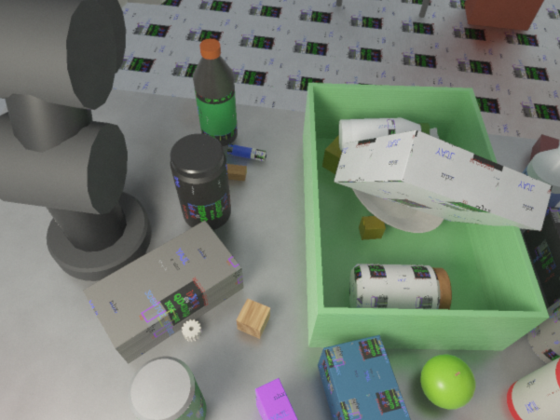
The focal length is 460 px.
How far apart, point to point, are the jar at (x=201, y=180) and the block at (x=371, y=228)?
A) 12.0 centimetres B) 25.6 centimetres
B)
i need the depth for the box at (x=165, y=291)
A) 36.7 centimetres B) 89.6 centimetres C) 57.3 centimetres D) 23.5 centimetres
C)
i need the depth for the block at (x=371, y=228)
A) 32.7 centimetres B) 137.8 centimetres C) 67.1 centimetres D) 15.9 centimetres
C)
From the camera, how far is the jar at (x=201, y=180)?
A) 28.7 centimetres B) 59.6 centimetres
B)
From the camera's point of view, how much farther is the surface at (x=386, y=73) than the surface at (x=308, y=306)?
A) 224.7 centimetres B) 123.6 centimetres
B)
